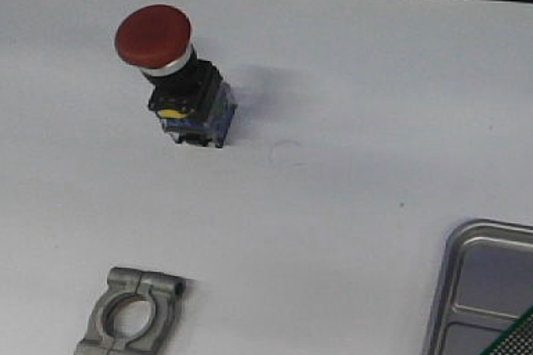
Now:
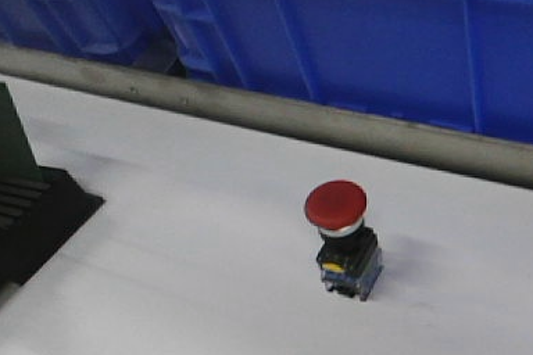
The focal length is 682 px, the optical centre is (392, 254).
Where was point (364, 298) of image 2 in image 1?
[220, 145]
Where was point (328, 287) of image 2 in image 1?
[175, 138]
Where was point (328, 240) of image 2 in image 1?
[156, 82]
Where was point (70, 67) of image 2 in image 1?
out of view
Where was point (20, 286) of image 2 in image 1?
out of view
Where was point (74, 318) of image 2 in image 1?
out of view
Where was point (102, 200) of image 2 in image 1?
out of view
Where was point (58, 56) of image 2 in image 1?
out of view
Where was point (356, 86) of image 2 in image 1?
out of view
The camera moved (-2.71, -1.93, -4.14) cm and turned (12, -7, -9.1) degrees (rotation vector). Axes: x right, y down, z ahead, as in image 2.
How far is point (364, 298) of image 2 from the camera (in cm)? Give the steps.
Same point in image 1: (220, 145)
Lens distortion: small
Corrected for the turn = (220, 145) rotated by (-12, 7, 9.1) degrees = (316, 271)
Parallax in x = 316 - 364 = -48 px
Pixels from centre = 316 - 392 = -76 px
Depth = (focal length * move right - pixels from centre * move ahead) / parallax = (682 * (-2.71) - (-76) * (-4.14)) / (-48) = (-1848.22 - 314.64) / (-48) = -2162.86 / (-48) = 45.1 cm
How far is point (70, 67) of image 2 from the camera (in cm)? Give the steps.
Same point in image 1: out of view, so can't triangulate
Depth: about 63.1 cm
